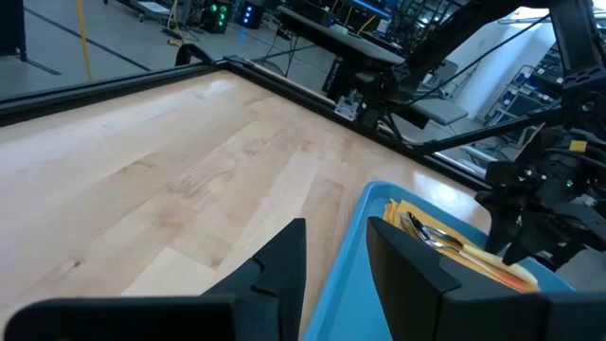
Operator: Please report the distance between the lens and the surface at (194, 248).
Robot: 26.1 cm.
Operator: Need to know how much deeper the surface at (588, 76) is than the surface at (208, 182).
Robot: 5.7 cm.
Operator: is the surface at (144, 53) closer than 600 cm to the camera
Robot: Yep.
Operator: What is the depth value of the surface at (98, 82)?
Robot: 40.4 cm.
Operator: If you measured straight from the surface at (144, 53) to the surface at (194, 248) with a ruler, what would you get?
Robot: 330.0 cm.
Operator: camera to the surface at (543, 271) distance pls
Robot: 45.6 cm.
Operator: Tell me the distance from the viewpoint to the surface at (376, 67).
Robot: 104.3 cm.
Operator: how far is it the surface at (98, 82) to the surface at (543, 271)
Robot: 69.0 cm.
